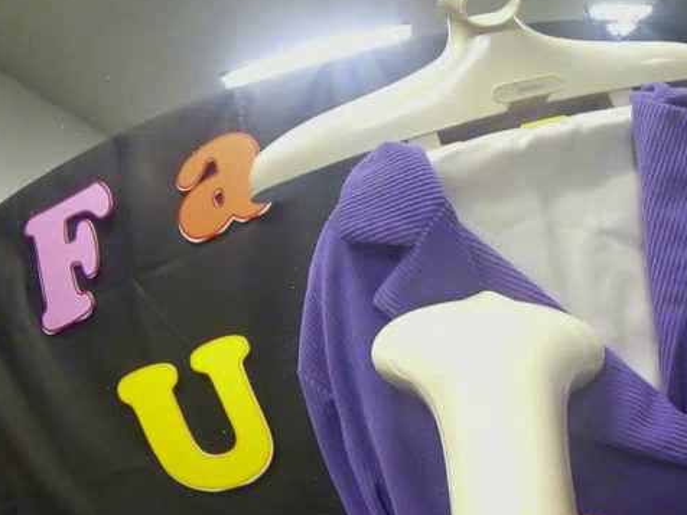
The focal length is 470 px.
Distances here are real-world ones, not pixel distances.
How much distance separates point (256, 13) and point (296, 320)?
81.01 inches

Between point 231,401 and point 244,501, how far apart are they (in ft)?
0.707

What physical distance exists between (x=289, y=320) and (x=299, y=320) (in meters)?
0.020

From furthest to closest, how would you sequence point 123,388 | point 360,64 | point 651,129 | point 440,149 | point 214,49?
1. point 214,49
2. point 360,64
3. point 123,388
4. point 440,149
5. point 651,129

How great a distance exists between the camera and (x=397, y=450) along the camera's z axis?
242 mm

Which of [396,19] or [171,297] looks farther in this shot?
[396,19]

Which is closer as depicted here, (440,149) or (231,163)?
(440,149)

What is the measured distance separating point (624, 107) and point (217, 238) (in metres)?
0.794

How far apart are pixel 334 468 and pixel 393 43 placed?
108.0cm

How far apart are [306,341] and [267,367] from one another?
1.940 ft

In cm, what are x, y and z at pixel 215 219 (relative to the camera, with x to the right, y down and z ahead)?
(-26.4, -9.0, 93.6)

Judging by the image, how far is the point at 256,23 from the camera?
2205mm

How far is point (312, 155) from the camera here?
1.084 feet

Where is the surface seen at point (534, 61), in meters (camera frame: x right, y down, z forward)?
(0.121, -0.168, 0.297)

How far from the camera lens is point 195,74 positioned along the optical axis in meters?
2.491

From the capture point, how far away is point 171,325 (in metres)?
0.887

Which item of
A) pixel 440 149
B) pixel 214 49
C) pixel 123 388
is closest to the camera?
pixel 440 149

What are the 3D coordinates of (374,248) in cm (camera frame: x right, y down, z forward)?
(1.7, -0.5, 26.6)

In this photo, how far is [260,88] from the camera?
1028 mm

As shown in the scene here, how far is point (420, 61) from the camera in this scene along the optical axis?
3.332 ft

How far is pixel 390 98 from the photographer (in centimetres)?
32.9

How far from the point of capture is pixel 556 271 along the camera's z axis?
247 millimetres
